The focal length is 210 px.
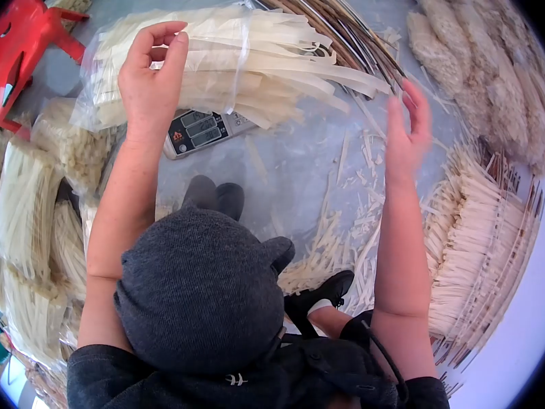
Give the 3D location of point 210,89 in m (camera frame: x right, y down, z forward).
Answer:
(-0.094, -0.177, 0.276)

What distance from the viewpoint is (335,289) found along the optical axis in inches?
25.22

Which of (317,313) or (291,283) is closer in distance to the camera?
(317,313)

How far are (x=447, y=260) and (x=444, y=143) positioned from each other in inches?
21.73

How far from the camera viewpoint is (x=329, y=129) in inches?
22.49

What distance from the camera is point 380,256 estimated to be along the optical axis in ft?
0.935

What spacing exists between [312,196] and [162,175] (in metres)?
0.425

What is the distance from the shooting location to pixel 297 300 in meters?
0.659

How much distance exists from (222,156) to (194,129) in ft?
0.346

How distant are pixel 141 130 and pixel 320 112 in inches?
19.75

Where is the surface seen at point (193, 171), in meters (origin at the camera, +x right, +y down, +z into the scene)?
(-0.205, -0.085, 0.513)

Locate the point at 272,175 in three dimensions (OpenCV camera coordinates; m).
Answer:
(0.001, -0.078, 0.561)

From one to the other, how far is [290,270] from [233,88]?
20.97 inches

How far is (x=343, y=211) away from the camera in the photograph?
2.114 ft

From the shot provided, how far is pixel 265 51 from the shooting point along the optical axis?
0.229 meters

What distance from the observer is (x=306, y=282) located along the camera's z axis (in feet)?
2.167

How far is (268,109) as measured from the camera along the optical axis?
1.122 ft

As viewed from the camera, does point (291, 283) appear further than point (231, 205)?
Yes

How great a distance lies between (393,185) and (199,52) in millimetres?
315

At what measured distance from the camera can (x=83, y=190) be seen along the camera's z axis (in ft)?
1.154
